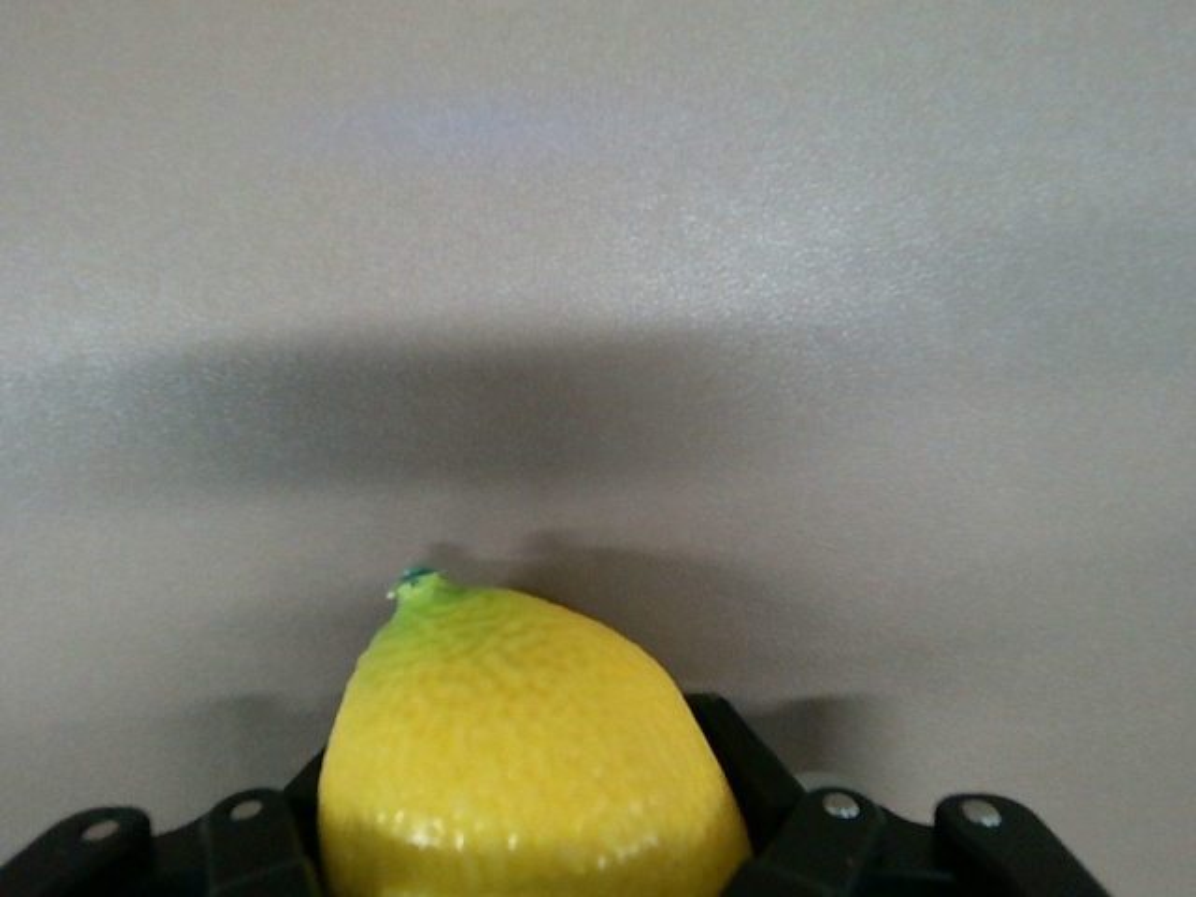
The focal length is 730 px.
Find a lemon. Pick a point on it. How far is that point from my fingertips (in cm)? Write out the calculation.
Where the fingertips would meet: pixel (554, 714), depth ≈ 16.4 cm
Lemon: pixel (516, 755), depth ≈ 10.0 cm
Forward = object depth - fingertip depth = 10.0 - 16.4 = -6.4 cm
Right of the fingertips ≈ -0.1 cm
Down from the fingertips ≈ -1.7 cm
Distance = √(forward² + right² + down²) = √((-6.4)² + (-0.1)² + (-1.7)²) = 6.6 cm
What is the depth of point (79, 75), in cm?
12.9
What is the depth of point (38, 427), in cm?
13.9
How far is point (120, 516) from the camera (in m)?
0.14
